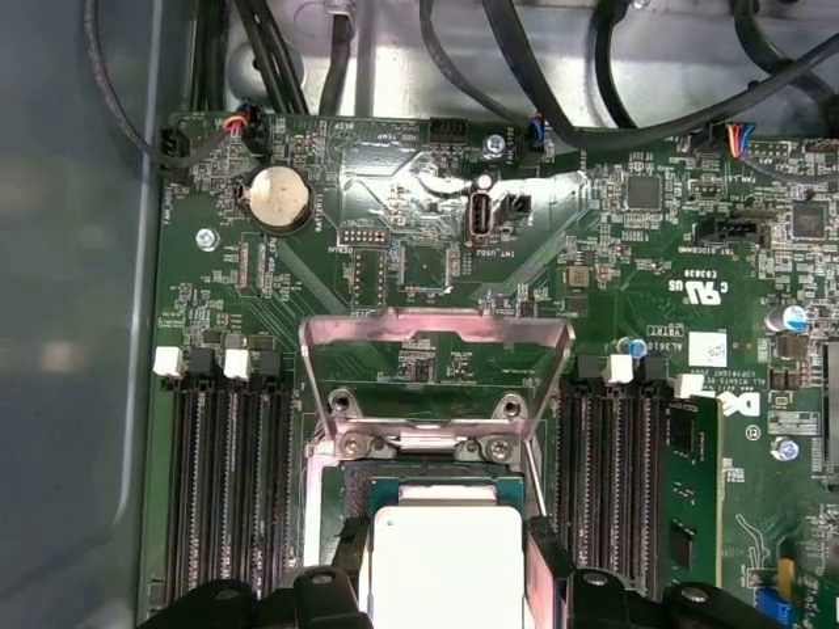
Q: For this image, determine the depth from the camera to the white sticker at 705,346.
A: 175 mm from the camera.
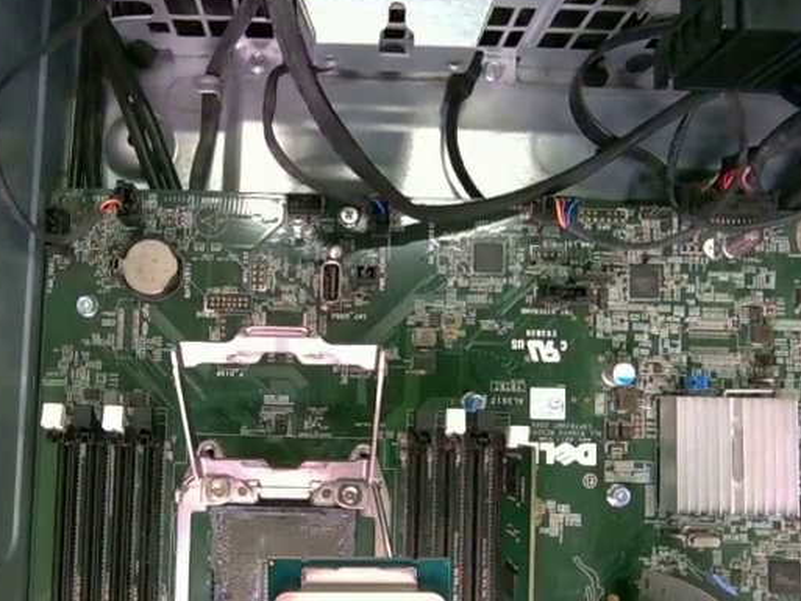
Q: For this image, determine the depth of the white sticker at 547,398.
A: 225 mm from the camera.
